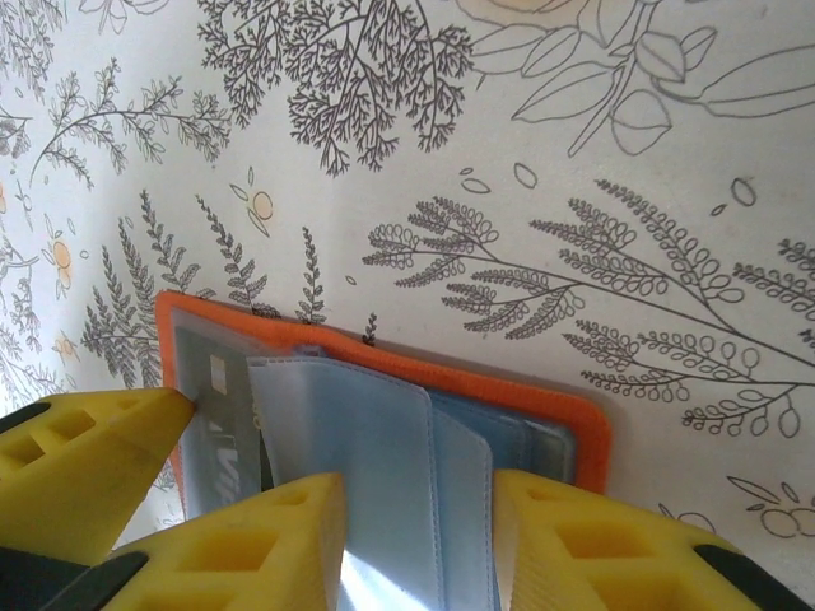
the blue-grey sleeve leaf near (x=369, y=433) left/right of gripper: Left
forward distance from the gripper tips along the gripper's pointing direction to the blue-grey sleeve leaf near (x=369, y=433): 26 mm
